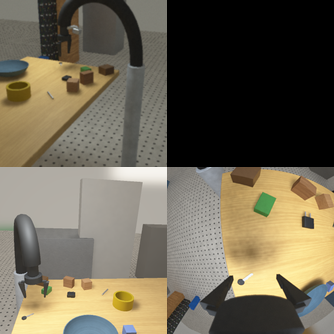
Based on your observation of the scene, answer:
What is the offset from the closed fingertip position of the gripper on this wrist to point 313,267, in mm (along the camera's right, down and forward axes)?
(201, 11, 67)

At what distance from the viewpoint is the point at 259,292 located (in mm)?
207

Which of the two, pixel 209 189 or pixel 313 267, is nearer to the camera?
pixel 313 267

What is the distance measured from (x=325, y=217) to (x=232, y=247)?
32.3cm

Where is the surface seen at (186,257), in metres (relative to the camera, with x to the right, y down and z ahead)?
(-0.968, 0.105, 0.873)

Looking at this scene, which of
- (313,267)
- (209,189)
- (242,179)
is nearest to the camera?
(242,179)

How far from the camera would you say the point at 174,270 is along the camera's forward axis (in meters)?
0.926

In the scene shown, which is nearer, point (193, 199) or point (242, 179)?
point (242, 179)

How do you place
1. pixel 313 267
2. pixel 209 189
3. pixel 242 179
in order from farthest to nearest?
pixel 209 189, pixel 313 267, pixel 242 179

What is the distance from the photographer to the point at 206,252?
0.855m

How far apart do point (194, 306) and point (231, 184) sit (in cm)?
157.6

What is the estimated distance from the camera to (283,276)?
197mm

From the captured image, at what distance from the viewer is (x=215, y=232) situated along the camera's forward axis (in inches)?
31.87

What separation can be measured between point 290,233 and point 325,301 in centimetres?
287.8

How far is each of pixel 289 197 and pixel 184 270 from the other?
1.485m

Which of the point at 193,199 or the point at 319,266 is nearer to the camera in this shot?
the point at 319,266

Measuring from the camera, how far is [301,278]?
0.658ft

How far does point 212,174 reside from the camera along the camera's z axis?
0.149 m

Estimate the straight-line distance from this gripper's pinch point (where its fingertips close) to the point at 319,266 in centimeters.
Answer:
24.6

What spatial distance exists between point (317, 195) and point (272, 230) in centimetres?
22.9

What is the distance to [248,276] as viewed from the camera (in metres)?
0.193

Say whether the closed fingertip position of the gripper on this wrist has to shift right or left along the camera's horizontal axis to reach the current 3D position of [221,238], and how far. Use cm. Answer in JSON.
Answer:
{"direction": "left", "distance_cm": 33.6}

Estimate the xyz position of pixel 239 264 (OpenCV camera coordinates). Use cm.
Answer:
(-2.8, 3.4, 18.9)

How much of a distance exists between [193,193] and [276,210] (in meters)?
1.274

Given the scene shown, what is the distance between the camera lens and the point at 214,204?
0.742m

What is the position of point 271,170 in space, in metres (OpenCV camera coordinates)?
(0.057, -0.237, 0.134)
